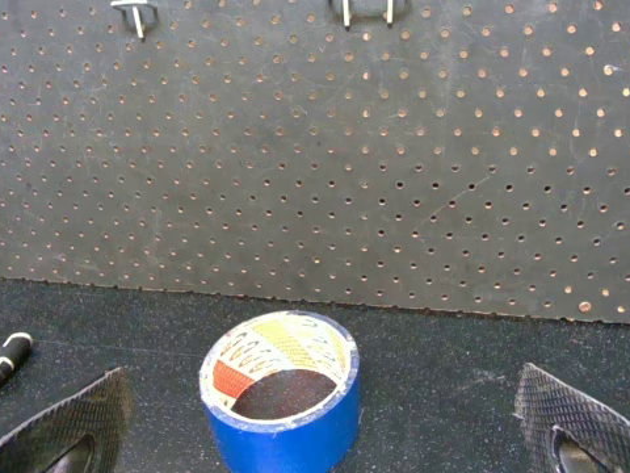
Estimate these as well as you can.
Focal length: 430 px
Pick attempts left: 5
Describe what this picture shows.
A roll of blue tape sits on a dark speckled surface in front of a dark pegboard, with gripper fingers at the lower left and right edges.
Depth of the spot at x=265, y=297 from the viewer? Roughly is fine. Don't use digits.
Three hundred eighty millimetres
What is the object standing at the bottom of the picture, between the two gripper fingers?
A roll of tape
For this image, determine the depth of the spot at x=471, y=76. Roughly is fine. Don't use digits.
Two hundred eighty-one millimetres
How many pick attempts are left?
There are 5 pick attempts left.
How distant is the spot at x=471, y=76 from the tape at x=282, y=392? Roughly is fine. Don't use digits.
Two hundred forty-four millimetres
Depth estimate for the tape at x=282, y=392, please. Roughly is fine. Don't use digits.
Two hundred eighty-nine millimetres
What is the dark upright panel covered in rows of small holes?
It is a pegboard.
